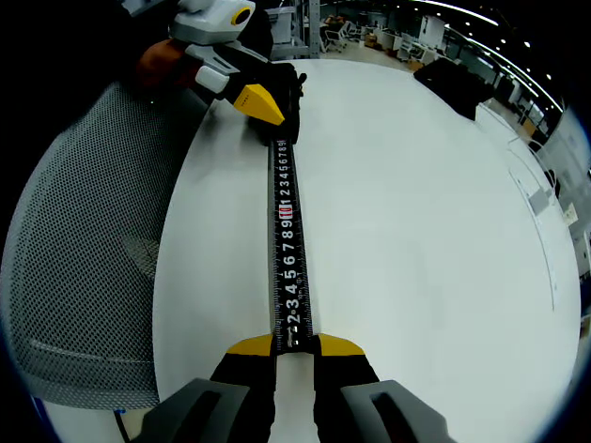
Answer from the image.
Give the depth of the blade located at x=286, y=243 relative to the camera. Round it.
It's 13cm away.
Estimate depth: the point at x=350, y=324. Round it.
Depth: 12cm.
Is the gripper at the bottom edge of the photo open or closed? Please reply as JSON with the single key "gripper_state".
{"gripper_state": "closed"}
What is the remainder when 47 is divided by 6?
Five
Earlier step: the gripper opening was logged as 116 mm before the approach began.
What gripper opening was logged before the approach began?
116 mm
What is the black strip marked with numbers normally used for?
It is normally used for measuring lengths.
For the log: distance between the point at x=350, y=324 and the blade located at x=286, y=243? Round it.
Approximately 7cm.
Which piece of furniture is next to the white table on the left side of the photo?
A grey mesh chair is next to the white table.
